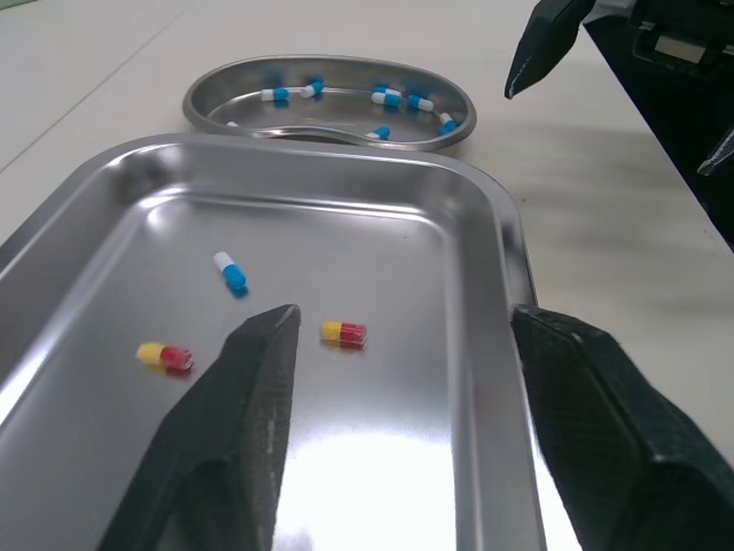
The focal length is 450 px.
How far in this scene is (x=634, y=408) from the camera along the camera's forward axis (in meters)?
0.06

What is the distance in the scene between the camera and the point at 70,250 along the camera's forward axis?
0.20 meters

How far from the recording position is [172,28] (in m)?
0.41

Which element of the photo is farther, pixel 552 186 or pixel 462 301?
pixel 552 186

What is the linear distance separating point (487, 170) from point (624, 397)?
22.1cm

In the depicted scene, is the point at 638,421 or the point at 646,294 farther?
the point at 646,294

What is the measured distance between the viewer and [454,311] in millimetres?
189

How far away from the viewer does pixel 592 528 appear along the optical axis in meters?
0.07

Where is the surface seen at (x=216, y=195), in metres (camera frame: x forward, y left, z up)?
(0.242, 0.082, 0.043)

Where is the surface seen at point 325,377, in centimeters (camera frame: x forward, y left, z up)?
(17.1, 1.7, -3.8)

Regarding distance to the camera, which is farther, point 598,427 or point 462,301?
point 462,301

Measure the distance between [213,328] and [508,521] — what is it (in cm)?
12.8

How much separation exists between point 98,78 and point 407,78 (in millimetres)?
236

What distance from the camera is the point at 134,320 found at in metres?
0.19

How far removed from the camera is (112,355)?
17.5 centimetres

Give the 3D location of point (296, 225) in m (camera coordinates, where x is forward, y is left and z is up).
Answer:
(0.230, 0.037, 0.025)

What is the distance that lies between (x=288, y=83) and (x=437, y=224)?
0.573 feet

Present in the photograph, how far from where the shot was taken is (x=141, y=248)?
21.6cm

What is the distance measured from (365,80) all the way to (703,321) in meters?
0.25

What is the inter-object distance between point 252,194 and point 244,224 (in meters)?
0.02

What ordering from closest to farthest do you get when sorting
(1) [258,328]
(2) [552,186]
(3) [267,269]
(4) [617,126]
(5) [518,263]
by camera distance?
(1) [258,328], (5) [518,263], (3) [267,269], (2) [552,186], (4) [617,126]

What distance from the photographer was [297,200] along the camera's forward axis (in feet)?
0.79

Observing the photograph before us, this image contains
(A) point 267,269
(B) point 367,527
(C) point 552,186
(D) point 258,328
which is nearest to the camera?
(D) point 258,328
